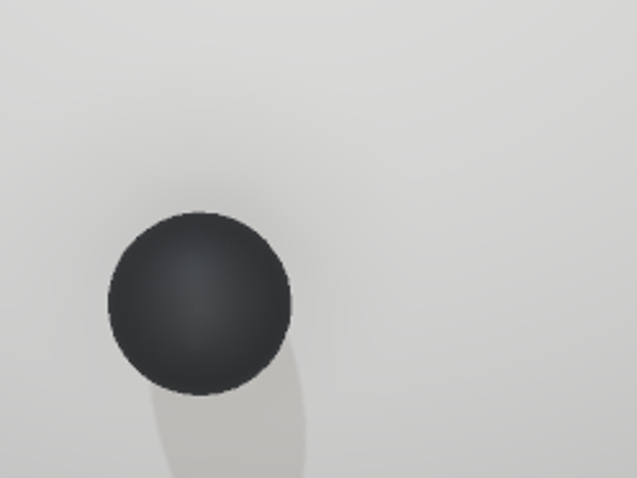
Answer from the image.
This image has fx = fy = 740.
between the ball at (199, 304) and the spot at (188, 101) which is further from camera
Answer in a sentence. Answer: The spot at (188, 101), it's more distant.
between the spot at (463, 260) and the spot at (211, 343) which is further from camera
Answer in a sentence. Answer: The spot at (463, 260), it's more distant.
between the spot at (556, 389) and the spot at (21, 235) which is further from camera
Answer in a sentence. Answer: The spot at (556, 389), it's more distant.
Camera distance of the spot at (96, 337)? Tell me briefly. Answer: About 213 mm.
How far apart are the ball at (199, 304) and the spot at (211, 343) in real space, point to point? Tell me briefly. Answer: Best guess: 9 mm.
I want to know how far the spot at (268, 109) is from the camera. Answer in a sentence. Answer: The depth is 190 mm.
